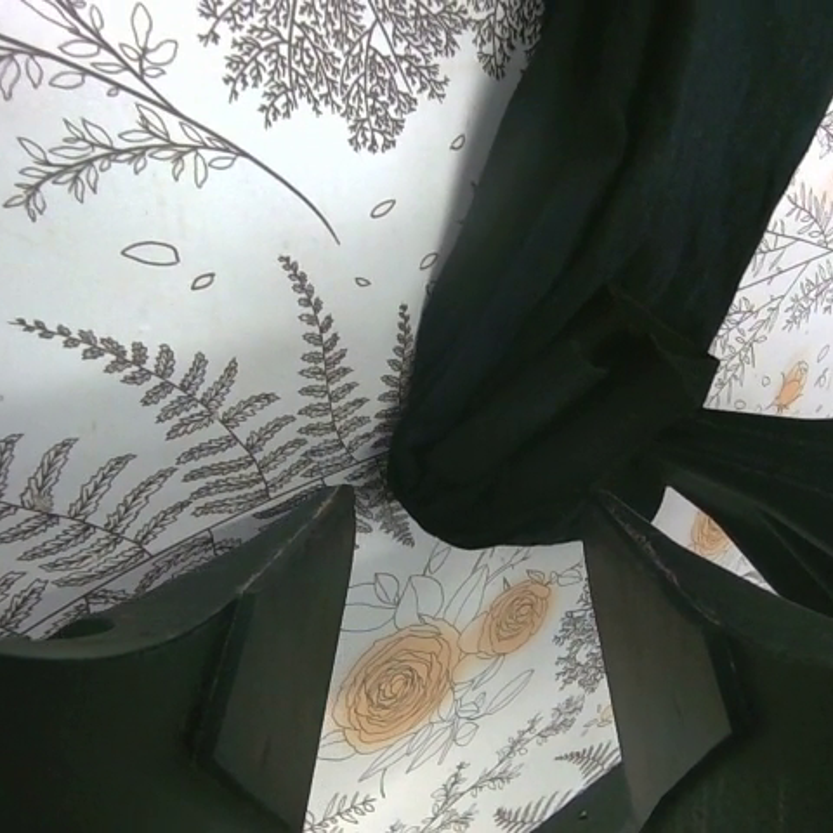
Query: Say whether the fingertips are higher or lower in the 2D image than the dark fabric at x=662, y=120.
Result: Lower.
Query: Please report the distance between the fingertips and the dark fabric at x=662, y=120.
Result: Approximately 9 cm.
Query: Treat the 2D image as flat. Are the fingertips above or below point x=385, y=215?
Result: Below.
